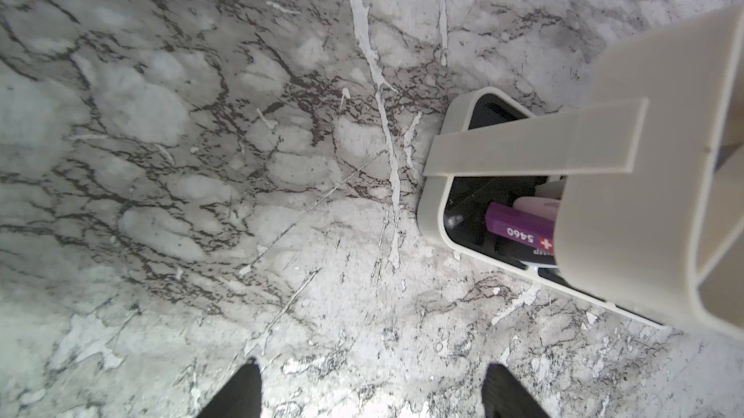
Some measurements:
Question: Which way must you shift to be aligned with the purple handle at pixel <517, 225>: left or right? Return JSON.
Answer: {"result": "right"}

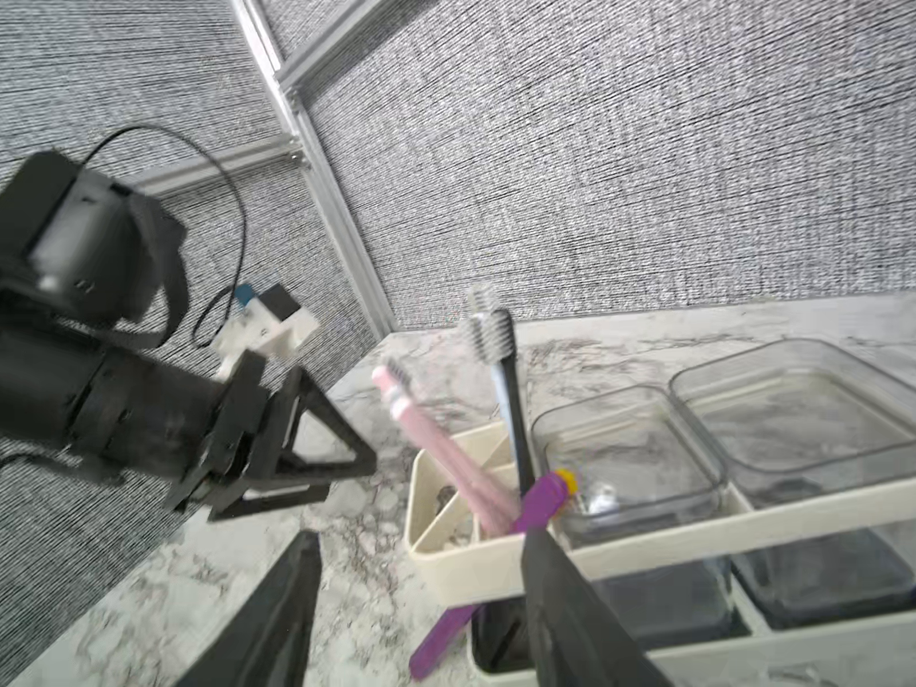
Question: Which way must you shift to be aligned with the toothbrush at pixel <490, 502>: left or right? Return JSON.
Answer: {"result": "right"}

